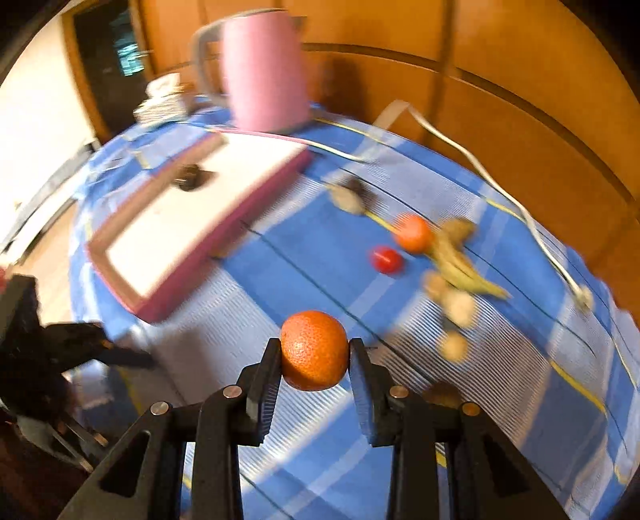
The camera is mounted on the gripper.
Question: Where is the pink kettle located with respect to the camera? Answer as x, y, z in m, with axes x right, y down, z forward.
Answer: (-0.058, -0.312, 0.281)

